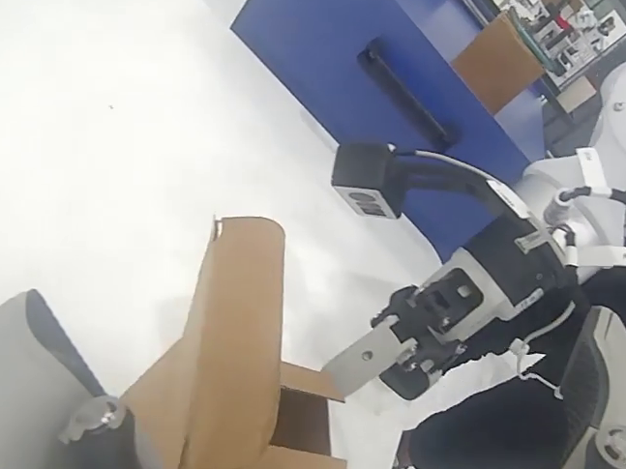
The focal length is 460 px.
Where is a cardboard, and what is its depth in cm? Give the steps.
Position in the image: (494, 64)
Opposite edges: (476, 37), (519, 91)
Size in pixels = √((519 - 476)² + (91 - 37)²) = 69 px
Actual size ≈ 8.2 cm
Distance from the camera = focal length × actual size / size in pixels = 460 × 8.2 / 69 = 54.7 cm
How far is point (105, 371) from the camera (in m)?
0.251
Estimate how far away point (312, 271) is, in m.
0.410
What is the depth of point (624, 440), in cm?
8.3
